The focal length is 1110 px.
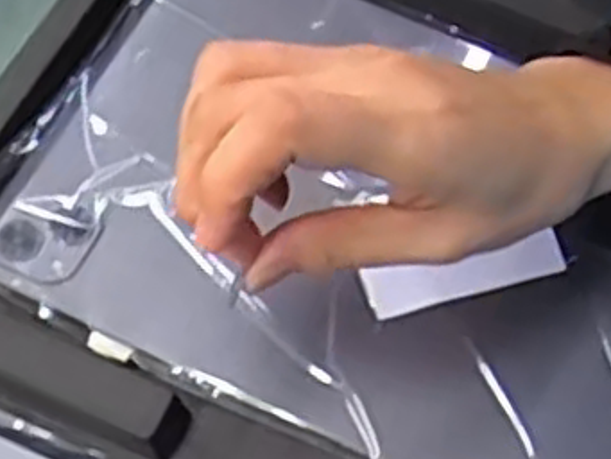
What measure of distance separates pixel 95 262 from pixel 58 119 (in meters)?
0.060

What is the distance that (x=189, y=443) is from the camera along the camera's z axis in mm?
374

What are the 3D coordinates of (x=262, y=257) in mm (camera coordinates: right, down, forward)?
(-12, 8, 311)

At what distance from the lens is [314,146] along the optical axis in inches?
10.69

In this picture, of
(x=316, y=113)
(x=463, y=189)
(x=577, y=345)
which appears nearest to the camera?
(x=316, y=113)

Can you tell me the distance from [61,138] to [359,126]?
0.566ft

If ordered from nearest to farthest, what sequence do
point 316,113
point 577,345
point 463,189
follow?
point 316,113
point 463,189
point 577,345

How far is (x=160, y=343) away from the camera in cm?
38.4

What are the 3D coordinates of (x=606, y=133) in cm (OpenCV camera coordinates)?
(9.1, -2.9, 33.0)

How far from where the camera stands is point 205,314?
0.388 m

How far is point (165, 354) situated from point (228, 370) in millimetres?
22

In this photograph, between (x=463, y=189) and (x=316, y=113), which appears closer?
(x=316, y=113)

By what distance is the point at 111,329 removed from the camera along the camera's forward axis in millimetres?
387

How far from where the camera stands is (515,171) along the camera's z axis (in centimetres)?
30.6

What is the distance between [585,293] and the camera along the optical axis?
391 millimetres

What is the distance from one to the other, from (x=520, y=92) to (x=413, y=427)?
0.121 meters

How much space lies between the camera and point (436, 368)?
37.9 centimetres

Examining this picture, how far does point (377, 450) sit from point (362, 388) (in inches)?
0.87

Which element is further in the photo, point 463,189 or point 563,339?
point 563,339

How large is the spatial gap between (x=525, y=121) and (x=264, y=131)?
3.23 inches

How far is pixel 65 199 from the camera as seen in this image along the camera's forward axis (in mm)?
403

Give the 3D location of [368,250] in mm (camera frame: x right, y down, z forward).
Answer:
(18, 6, 312)

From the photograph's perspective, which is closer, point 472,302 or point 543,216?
point 543,216
